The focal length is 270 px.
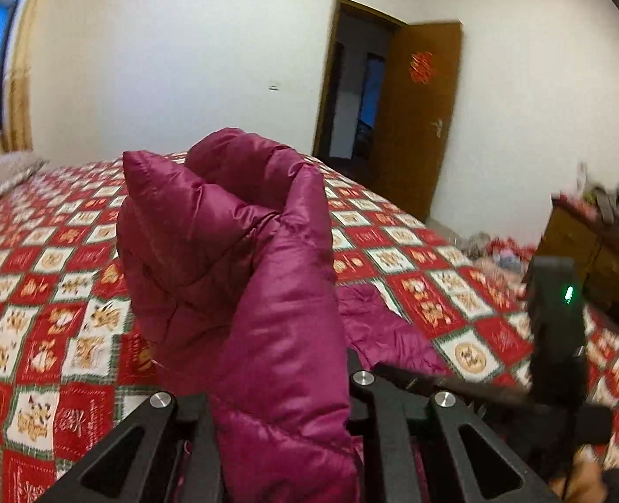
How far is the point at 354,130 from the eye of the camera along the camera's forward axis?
4238 millimetres

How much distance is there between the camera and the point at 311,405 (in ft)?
0.198

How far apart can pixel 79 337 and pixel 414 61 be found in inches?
115.95

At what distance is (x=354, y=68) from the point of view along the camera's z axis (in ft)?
11.805

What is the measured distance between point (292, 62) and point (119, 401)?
2.482 m

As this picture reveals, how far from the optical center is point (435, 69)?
1.833 metres

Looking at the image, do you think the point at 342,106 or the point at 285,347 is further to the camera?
the point at 342,106

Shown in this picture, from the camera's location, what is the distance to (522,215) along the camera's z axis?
1465 mm

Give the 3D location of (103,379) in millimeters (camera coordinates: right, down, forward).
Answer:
(-216, 135, 197)

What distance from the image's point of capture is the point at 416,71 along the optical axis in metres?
2.026

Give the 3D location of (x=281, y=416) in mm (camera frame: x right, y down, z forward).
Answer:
(-7, 42, 58)

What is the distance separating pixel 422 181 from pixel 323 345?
100.89 inches

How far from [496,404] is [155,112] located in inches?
91.91

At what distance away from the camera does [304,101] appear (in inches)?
84.66

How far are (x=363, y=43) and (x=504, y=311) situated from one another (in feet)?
15.313

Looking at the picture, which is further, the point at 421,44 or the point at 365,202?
the point at 421,44

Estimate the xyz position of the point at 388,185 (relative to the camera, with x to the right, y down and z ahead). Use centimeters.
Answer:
(84.4, -70.4, 272.5)

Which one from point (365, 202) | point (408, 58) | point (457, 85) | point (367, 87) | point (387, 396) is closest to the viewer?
point (387, 396)

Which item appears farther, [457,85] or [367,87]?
[367,87]

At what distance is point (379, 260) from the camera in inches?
19.92

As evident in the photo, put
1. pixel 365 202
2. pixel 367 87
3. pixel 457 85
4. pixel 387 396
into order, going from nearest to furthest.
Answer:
1. pixel 387 396
2. pixel 365 202
3. pixel 457 85
4. pixel 367 87

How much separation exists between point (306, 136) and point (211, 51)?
1158 mm

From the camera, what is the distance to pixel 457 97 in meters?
1.826
